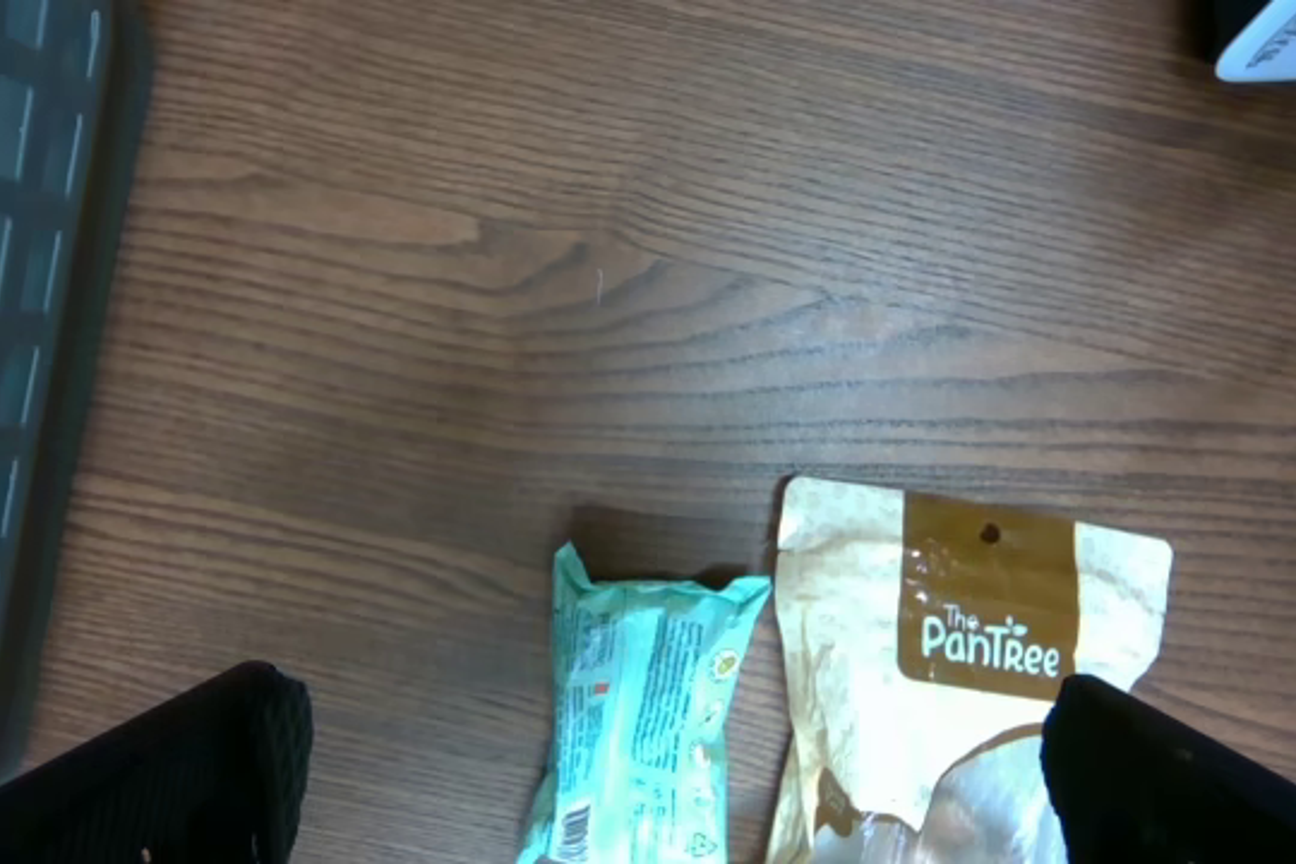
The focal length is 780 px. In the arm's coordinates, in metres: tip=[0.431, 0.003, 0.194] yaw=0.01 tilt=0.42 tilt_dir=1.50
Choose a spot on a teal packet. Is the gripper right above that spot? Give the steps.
Teal packet: at (649, 637)
Going straight down, the gripper lands at: (649, 503)
Gap right in the image ≈ 0.000 m
Gap up in the image ≈ -0.042 m
Image right, in the arm's axes = (cos(yaw), sin(yaw)) = (cos(0.01), sin(0.01)) = (1.000, 0.010)
Image up, in the arm's axes = (-sin(yaw), cos(yaw)) = (-0.010, 1.000)
Move = gap right × image right + gap up × image up = 0.000 × (1.000, 0.010) + (-0.042) × (-0.010, 1.000) = (0.000, -0.042) m
New position = tip + move = (0.431, 0.003) + (0.000, -0.042) = (0.431, -0.039) m
Length of the move = √(0.000² + (-0.042)²) = 0.042 m
Lined up (within 0.02 m)? 0.042 ≥ 0.02, so no
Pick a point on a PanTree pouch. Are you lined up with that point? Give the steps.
PanTree pouch: at (951, 601)
Going straight down, the gripper lands at: (649, 503)
Gap right in the image ≈ 0.107 m
Gap up in the image ≈ -0.031 m
Image right, in the arm's axes = (cos(yaw), sin(yaw)) = (cos(0.01), sin(0.01)) = (1.000, 0.010)
Image up, in the arm's axes = (-sin(yaw), cos(yaw)) = (-0.010, 1.000)
Move = gap right × image right + gap up × image up = 0.107 × (1.000, 0.010) + (-0.031) × (-0.010, 1.000) = (0.107, -0.030) m
New position = tip + move = (0.431, 0.003) + (0.107, -0.030) = (0.538, -0.027) m
Length of the move = √(0.107² + (-0.030)²) = 0.111 m
Lined up (within 0.02 m)? 0.111 ≥ 0.02, so no
